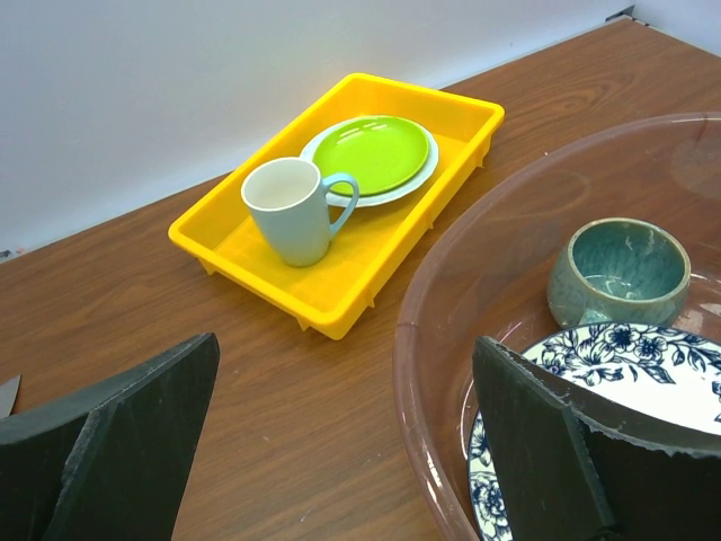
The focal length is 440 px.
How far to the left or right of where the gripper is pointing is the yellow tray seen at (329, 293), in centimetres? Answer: 3.2 left
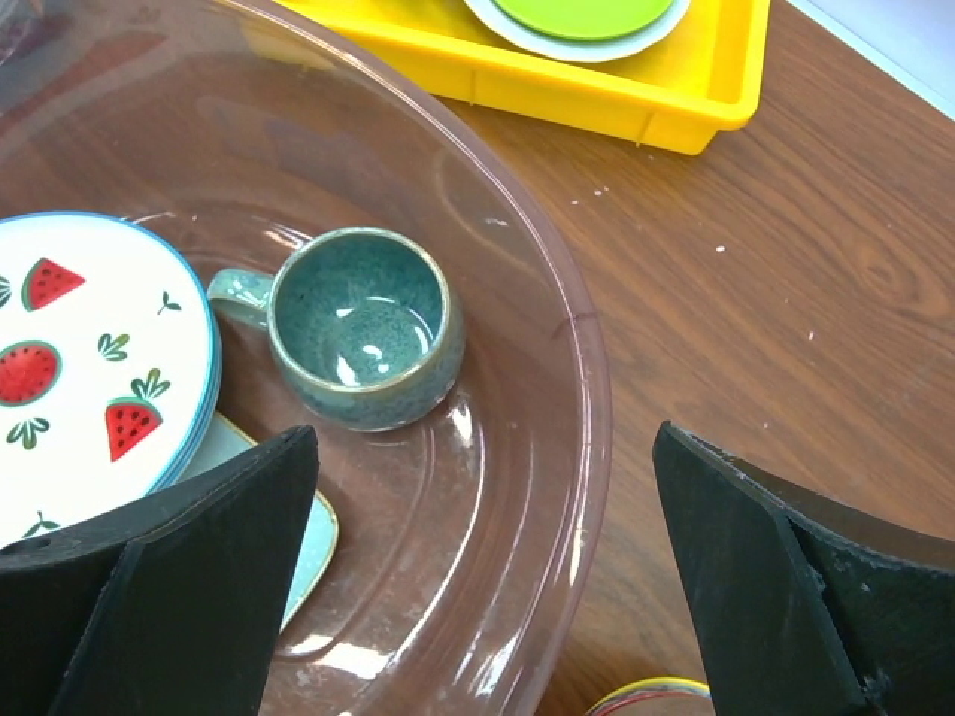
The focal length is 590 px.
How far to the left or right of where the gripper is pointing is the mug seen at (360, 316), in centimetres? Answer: 8.1 left
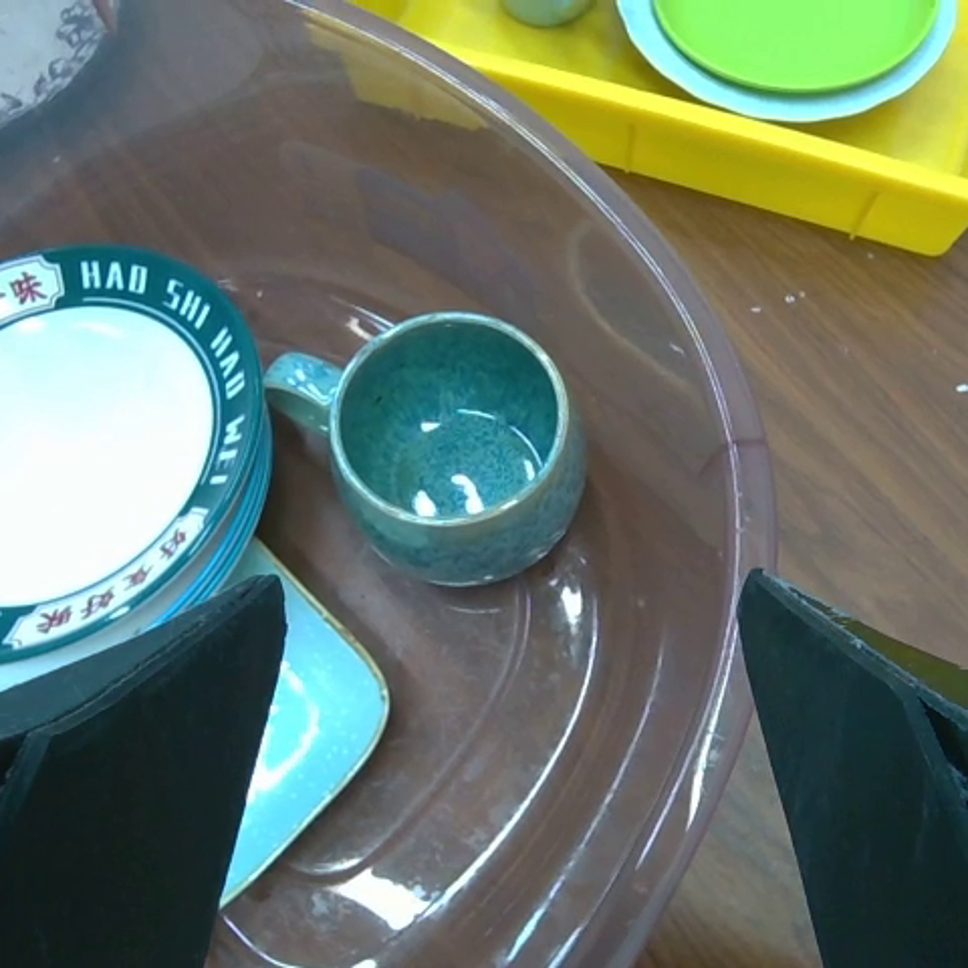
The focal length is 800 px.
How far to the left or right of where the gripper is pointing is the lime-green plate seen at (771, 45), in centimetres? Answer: 13.6 right
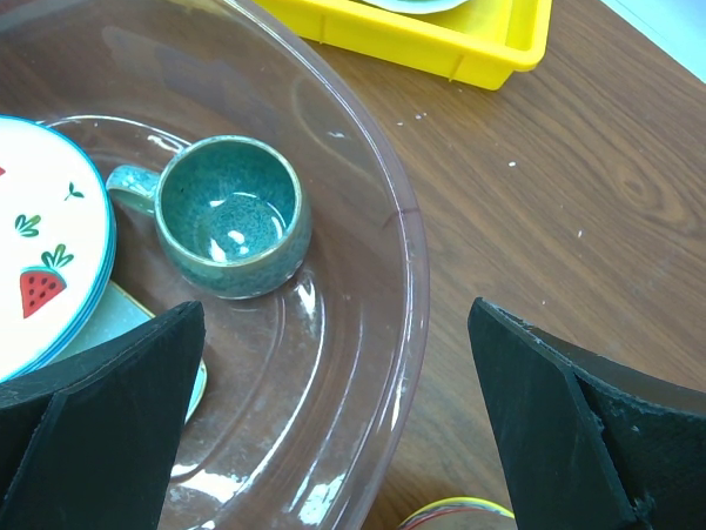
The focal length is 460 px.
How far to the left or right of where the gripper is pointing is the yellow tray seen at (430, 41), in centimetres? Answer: 7.6 right
